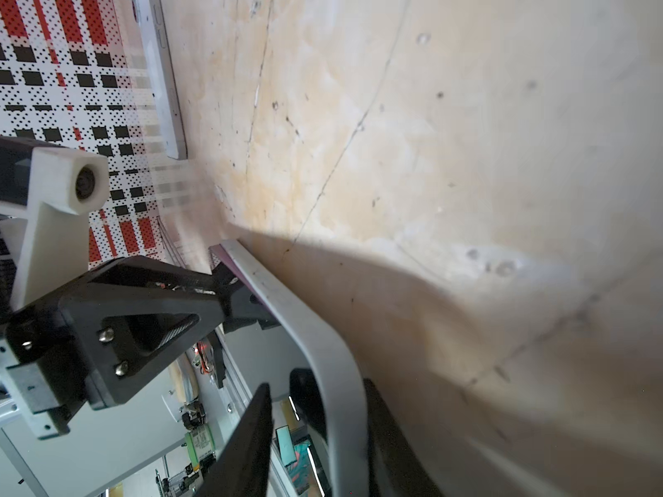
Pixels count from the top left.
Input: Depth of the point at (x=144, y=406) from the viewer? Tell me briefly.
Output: Depth: 73.9 cm.
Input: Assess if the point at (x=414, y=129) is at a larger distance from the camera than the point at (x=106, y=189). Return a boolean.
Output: false
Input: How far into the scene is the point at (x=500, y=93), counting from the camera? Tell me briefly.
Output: Around 4.9 cm.
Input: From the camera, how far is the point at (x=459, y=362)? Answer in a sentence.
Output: Its depth is about 6.8 cm.
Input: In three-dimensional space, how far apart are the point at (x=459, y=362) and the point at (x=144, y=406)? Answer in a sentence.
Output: They're about 94.8 cm apart.
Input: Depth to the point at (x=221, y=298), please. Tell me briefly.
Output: Depth: 16.8 cm.
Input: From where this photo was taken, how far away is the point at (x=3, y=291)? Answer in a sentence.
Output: I'd estimate 13.1 cm.
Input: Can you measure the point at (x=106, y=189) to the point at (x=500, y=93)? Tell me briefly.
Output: Straight line: 21.0 cm.
